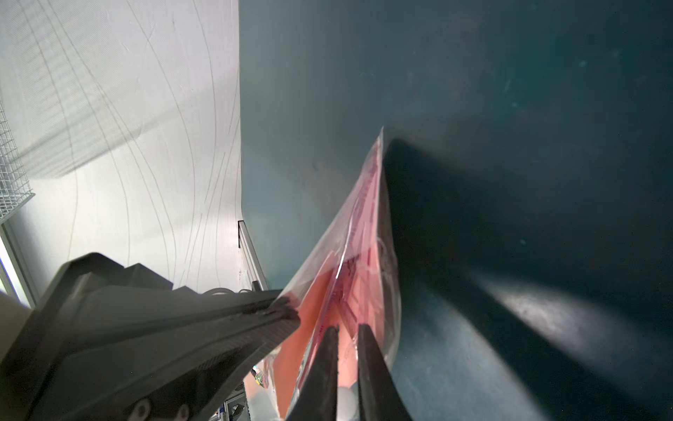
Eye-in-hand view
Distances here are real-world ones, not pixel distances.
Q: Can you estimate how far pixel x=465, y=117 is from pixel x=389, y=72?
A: 5.3 cm
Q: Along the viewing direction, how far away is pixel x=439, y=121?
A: 10.3 cm
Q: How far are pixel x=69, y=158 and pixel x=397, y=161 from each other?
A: 63.9 cm
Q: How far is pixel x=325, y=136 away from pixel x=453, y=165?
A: 11.4 cm
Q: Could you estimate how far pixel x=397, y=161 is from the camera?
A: 12.5 cm
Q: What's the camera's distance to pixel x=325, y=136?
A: 18.9 cm
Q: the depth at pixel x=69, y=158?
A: 44.9 cm
